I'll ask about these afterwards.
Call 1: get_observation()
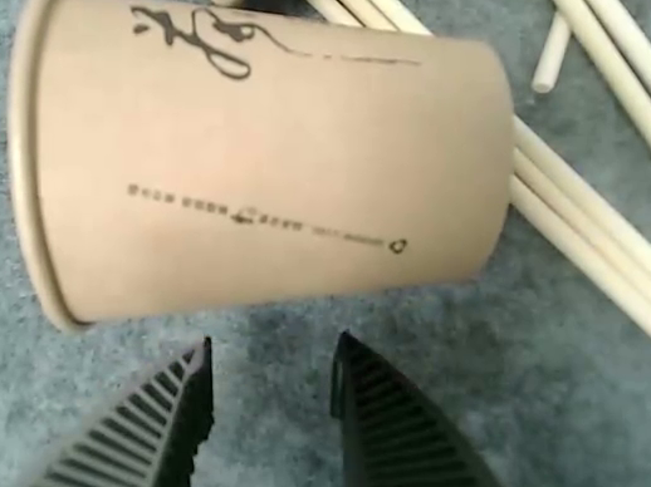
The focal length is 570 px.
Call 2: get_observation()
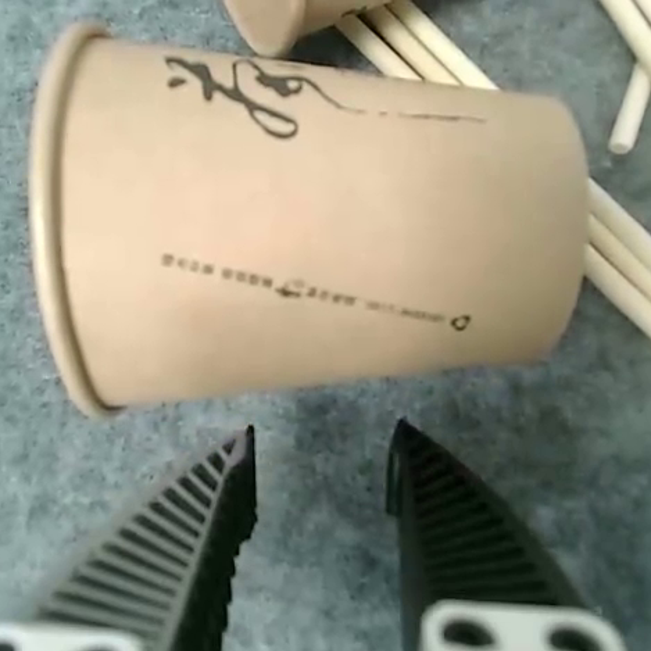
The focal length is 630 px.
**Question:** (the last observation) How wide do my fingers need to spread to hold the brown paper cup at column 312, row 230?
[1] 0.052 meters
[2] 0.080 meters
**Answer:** [1] 0.052 meters

